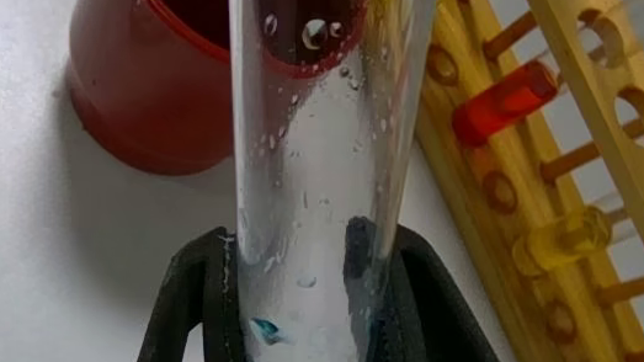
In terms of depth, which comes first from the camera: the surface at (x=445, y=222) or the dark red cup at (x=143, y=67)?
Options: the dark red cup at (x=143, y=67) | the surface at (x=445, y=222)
the dark red cup at (x=143, y=67)
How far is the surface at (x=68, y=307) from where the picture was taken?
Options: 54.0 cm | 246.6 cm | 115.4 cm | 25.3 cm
25.3 cm
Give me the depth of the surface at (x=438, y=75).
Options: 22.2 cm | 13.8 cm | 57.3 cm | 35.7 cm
35.7 cm
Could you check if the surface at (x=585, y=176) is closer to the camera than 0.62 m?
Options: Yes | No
Yes
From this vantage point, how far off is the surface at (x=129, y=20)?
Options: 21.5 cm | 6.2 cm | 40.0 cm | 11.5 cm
21.5 cm
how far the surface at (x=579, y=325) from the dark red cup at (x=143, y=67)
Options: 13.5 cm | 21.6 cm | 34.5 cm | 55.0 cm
21.6 cm
